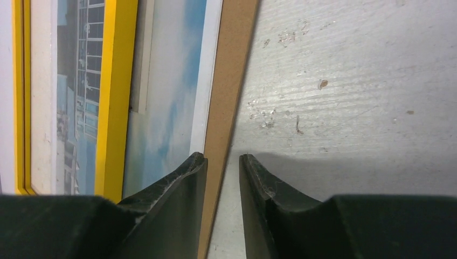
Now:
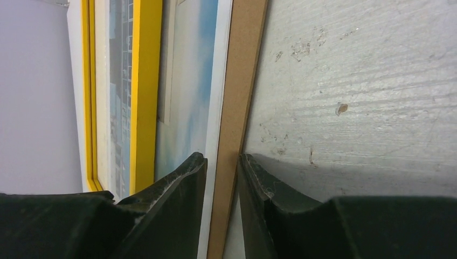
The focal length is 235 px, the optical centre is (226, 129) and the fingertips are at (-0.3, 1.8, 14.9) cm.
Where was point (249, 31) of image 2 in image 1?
[241, 22]
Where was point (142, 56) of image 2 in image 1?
[116, 42]
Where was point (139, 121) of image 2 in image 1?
[110, 112]
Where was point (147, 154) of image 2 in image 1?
[117, 146]
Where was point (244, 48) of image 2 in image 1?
[236, 37]
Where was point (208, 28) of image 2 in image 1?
[196, 18]
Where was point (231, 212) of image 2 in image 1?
[217, 203]
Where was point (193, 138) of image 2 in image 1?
[177, 124]
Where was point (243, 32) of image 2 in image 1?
[235, 23]
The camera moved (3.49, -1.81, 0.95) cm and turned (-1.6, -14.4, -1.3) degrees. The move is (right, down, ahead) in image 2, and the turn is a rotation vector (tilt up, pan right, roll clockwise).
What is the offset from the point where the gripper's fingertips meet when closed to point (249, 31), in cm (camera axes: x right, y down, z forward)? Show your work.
Same point in image 1: (241, 22)
Lens distortion: small
Corrected for the turn = (241, 22) rotated by (1.6, 14.4, 1.3) degrees = (306, 9)
Disparity in x = 306 − 249 = 57 px
Pixels from centre = 306 − 226 = 80 px
Depth = (focal length × move right − pixels from centre × move ahead) / disparity = (235 × 3.49 − 80 × 0.95) / 57 = (820.15 − 76) / 57 = 744.15 / 57 = 13.1 cm
Right of the camera = (x − centre x) × depth / focal length = (249 − 226) × 13.1 / 235 = 1.3 cm
Down from the camera = (y − centre y) × depth / focal length = (31 − 129) × 13.1 / 235 = -5.5 cm
Offset = (right, down, depth) − fingertips = (1.3, -5.5, 13.1) − (-0.3, 1.8, 14.9) = (1.6, -7.3, -1.8) cm
Between the fingers? no
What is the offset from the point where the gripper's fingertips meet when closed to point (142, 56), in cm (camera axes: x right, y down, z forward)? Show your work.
Same point in image 1: (116, 42)
Lens distortion: small
Corrected for the turn = (116, 42) rotated by (1.6, 14.4, 1.3) degrees = (183, 40)
Disparity in x = 183 − 142 = 41 px
Pixels from centre = 183 − 226 = -43 px
Depth = (focal length × move right − pixels from centre × move ahead) / disparity = (235 × 3.49 − (-43) × 0.95) / 41 = (820.15 − (-40.85)) / 41 = 861 / 41 = 21.0 cm
Right of the camera = (x − centre x) × depth / focal length = (142 − 226) × 21.0 / 235 = -7.5 cm
Down from the camera = (y − centre y) × depth / focal length = (56 − 129) × 21.0 / 235 = -6.5 cm
Offset = (right, down, depth) − fingertips = (-7.5, -6.5, 21.0) − (-0.3, 1.8, 14.9) = (-7.2, -8.3, 6.1) cm
Between the fingers? no
